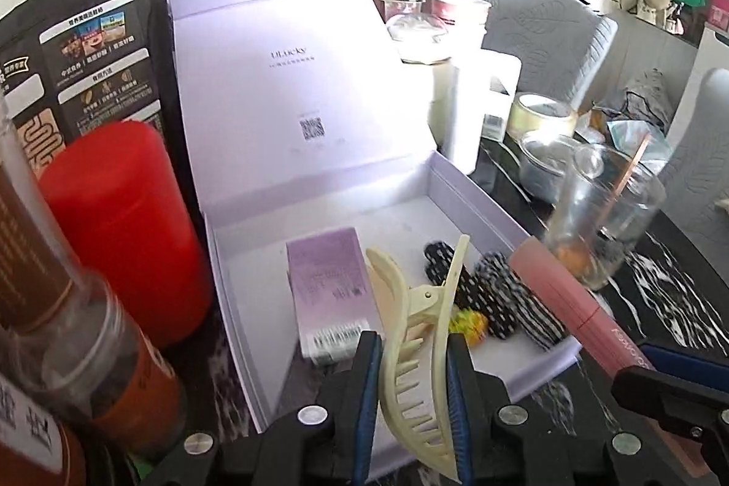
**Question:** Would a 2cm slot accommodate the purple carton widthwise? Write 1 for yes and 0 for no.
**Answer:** 0

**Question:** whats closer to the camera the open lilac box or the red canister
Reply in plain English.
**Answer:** The red canister is closer to the camera.

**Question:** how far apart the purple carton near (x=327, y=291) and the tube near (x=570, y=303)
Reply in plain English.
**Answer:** It's about 14.7cm.

